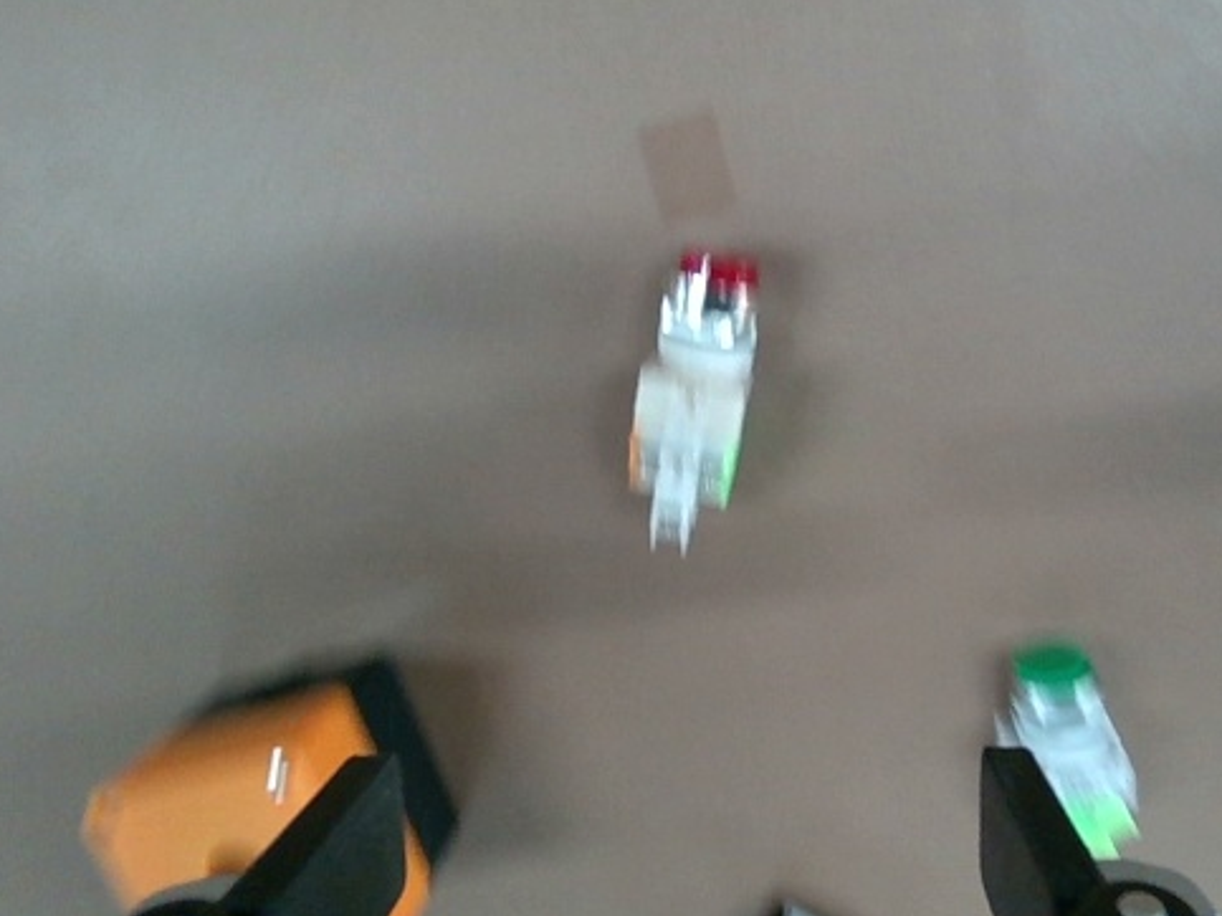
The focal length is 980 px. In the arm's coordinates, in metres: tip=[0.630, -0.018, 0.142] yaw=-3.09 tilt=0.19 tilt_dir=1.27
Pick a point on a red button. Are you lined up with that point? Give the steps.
Red button: pixel (697, 398)
Going straight down, the gripper lands at: (758, 469)
Error right in the image ≈ -0.014 m
Error up in the image ≈ 0.033 m
Image right, in the arm's axes = (cos(yaw), sin(yaw)) = (cos(-3.09), sin(-3.09)) = (-0.999, -0.052)
Image up, in the arm's axes = (-sin(yaw), cos(yaw)) = (0.052, -0.999)
Move = error right · image right + error up · image up = -0.014 · (-0.999, -0.052) + 0.033 · (0.052, -0.999) = (0.016, -0.032) m
Target = tip + move = (0.630, -0.018) + (0.016, -0.032) = (0.646, -0.050) m
Distance to move = √(0.016² + (-0.032)²) = 0.036 m
Lined up (within 0.02 m)? 0.036 ≥ 0.02, so no
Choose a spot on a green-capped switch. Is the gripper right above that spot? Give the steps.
Green-capped switch: pixel (1068, 742)
Going straight down, the gripper lands at: (758, 469)
Error right in the image ≈ 0.097 m
Error up in the image ≈ -0.082 m
Image right, in the arm's axes = (cos(yaw), sin(yaw)) = (cos(-3.09), sin(-3.09)) = (-0.999, -0.052)
Image up, in the arm's axes = (-sin(yaw), cos(yaw)) = (0.052, -0.999)
Move = error right · image right + error up · image up = 0.097 · (-0.999, -0.052) + (-0.082) · (0.052, -0.999) = (-0.101, 0.077) m
Target = tip + move = (0.630, -0.018) + (-0.101, 0.077) = (0.529, 0.059) m
Distance to move = √((-0.101)² + 0.077²) = 0.127 m
Lined up (within 0.02 m)? 0.127 ≥ 0.02, so no
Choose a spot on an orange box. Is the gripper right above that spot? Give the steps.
Orange box: pixel (234, 813)
Going straight down, the gripper lands at: (758, 469)
Error right in the image ≈ -0.148 m
Error up in the image ≈ -0.081 m
Image right, in the arm's axes = (cos(yaw), sin(yaw)) = (cos(-3.09), sin(-3.09)) = (-0.999, -0.052)
Image up, in the arm's axes = (-sin(yaw), cos(yaw)) = (0.052, -0.999)
Move = error right · image right + error up · image up = -0.148 · (-0.999, -0.052) + (-0.081) · (0.052, -0.999) = (0.144, 0.089) m
Target = tip + move = (0.630, -0.018) + (0.144, 0.089) = (0.774, 0.071) m
Distance to move = √(0.144² + 0.089²) = 0.169 m
Lined up (within 0.02 m)? 0.169 ≥ 0.02, so no
